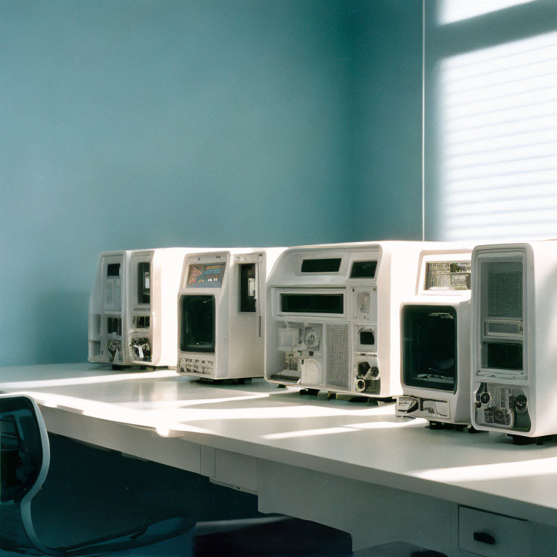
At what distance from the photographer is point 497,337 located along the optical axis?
2.06 m

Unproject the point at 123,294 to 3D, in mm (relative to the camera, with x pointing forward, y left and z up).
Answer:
(3611, 738, -74)

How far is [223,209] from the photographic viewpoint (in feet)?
15.2

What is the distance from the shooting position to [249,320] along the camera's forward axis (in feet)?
10.7

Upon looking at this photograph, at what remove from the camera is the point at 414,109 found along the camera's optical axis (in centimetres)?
482

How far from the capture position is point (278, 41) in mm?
4891

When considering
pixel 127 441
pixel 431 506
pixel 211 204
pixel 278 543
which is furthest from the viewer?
pixel 211 204

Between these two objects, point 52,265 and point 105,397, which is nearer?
point 105,397

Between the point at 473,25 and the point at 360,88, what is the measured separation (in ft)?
3.12

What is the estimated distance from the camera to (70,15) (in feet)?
13.2

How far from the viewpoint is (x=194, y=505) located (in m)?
4.39

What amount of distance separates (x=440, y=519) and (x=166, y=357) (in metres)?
2.08

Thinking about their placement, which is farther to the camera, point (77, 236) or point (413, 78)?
point (413, 78)

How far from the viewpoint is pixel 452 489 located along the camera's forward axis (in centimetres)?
155

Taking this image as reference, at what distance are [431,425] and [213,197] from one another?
2.65 m

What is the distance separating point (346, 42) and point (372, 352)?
10.6 ft

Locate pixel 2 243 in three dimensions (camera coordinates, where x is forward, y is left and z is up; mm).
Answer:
(3822, 1392, 177)

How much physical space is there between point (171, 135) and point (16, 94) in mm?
907

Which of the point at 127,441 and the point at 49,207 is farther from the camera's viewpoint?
the point at 49,207

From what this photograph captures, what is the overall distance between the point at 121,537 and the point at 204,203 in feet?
8.37

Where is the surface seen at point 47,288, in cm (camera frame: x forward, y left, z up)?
(396, 121, -5)

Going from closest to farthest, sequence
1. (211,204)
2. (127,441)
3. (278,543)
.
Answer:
(127,441), (278,543), (211,204)

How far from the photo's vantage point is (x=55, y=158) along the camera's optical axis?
3994 millimetres
